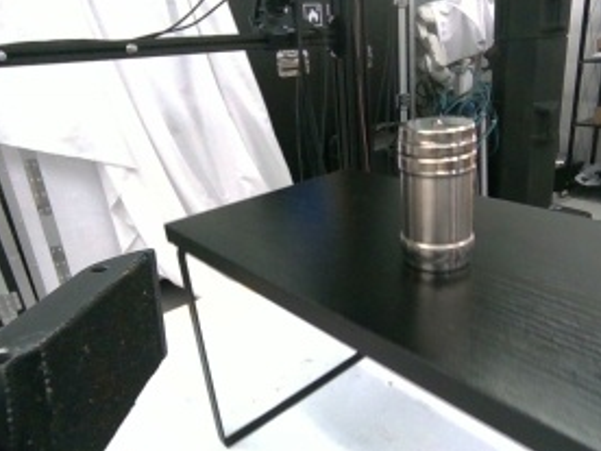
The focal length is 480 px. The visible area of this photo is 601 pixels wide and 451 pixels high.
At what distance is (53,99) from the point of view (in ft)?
5.287

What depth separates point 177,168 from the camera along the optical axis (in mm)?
1871

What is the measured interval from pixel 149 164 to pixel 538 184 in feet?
6.083

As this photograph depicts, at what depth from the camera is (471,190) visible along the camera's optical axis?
249 millimetres

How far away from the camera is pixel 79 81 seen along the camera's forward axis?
5.396ft

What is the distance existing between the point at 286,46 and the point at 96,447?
1.337 m

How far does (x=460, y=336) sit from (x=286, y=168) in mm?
1925

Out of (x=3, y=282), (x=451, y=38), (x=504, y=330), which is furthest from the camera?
(x=451, y=38)

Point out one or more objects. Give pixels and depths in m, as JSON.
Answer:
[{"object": "cylinder", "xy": [438, 194], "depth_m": 0.243}]

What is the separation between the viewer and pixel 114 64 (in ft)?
5.632

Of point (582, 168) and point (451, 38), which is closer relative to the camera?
point (451, 38)

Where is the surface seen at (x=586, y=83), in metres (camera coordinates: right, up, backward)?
(1.794, 0.889, -2.820)

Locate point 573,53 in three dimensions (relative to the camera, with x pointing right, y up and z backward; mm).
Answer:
(1629, 1028, -2694)

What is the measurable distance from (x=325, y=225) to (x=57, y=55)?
944 millimetres

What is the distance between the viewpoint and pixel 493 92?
2.297m

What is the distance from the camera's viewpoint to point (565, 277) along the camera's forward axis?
0.237 meters

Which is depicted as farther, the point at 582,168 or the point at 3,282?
the point at 582,168

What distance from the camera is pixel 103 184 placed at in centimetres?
177.8
